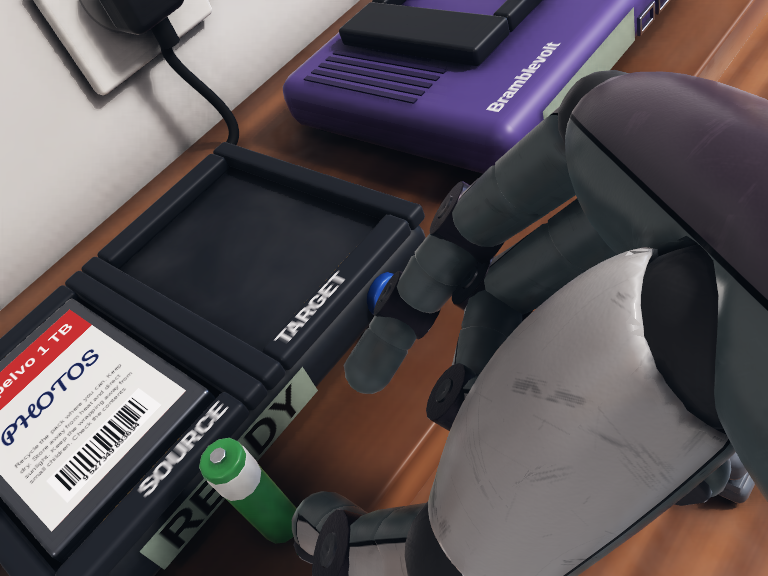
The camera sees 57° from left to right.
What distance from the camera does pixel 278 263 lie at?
0.294 metres

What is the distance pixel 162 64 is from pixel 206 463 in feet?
0.892

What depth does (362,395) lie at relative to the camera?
27.0 centimetres

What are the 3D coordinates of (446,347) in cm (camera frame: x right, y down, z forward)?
(2.4, 2.3, 27.3)

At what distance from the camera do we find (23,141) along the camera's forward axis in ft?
1.170

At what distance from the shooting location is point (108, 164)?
39.5 cm

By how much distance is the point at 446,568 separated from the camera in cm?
10.5

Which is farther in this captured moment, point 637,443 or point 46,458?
point 46,458

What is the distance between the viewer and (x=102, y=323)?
28.6cm

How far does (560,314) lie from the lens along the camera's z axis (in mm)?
88

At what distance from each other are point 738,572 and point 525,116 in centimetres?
46.5

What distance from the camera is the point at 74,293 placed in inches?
12.20

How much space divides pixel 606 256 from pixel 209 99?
0.988 ft

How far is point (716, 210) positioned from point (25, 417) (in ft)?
0.843

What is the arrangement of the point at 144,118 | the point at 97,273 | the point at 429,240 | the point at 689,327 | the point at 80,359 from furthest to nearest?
the point at 144,118 > the point at 97,273 > the point at 80,359 > the point at 429,240 > the point at 689,327

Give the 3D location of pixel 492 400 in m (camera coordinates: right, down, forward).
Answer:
(0.014, 0.015, 0.093)

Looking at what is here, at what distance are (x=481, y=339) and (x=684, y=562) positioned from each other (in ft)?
1.731

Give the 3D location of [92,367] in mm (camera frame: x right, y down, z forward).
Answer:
(-112, 30, 270)

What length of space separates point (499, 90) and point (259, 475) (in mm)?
197

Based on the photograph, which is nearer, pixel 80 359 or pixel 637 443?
pixel 637 443

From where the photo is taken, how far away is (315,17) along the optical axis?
472 mm

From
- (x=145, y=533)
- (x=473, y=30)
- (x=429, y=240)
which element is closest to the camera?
(x=429, y=240)

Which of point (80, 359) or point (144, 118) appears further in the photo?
point (144, 118)
